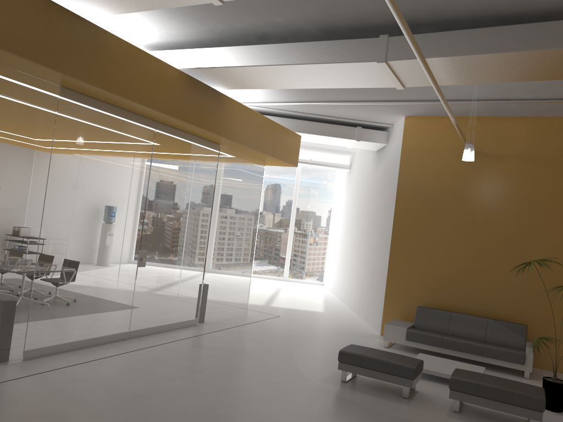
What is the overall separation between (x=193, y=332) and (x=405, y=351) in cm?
372

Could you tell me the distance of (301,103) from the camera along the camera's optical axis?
9862mm

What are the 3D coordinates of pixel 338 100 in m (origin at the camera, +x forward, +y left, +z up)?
(9.43, -1.11, 2.14)

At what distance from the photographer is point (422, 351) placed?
8800 mm

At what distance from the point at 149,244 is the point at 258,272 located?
414 inches

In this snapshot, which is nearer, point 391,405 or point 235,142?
point 391,405

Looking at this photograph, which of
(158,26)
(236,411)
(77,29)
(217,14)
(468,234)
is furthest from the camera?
(468,234)

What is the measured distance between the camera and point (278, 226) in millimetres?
17897

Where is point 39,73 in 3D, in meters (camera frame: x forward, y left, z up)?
(5.40, 2.67, 1.52)

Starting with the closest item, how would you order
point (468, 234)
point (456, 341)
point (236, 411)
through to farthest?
point (236, 411) → point (456, 341) → point (468, 234)

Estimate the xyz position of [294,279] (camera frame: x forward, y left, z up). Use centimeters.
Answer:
(1787, -49, -251)

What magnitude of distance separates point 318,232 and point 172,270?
10.4 metres

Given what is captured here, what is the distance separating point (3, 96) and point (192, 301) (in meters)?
4.61

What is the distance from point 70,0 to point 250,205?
18.0 feet

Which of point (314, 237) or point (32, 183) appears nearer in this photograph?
point (32, 183)

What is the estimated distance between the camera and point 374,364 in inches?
244

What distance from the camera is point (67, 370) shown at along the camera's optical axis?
5.59 m

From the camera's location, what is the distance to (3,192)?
534cm

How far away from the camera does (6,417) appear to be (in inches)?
166

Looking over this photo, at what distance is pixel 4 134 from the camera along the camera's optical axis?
5.28 meters

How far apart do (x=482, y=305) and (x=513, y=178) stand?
2431 millimetres

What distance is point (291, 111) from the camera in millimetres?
10754

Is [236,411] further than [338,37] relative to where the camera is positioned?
No
